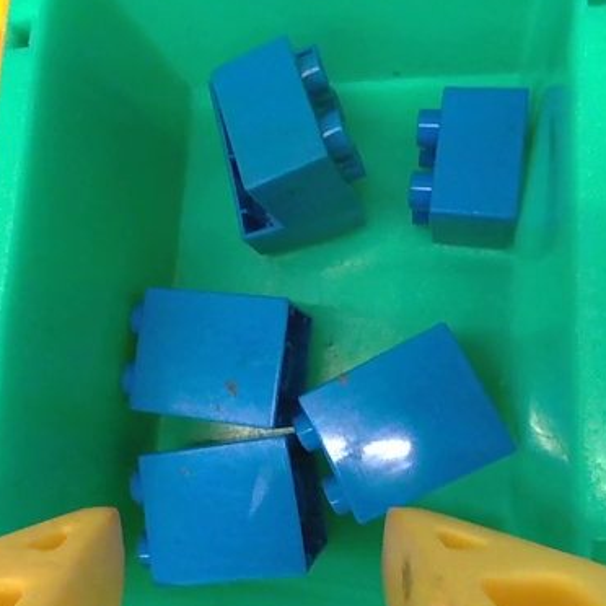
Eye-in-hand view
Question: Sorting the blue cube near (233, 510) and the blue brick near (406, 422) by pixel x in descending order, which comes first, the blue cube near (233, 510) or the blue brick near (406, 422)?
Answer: The blue brick

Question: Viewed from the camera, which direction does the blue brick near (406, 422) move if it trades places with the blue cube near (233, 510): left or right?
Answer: Left

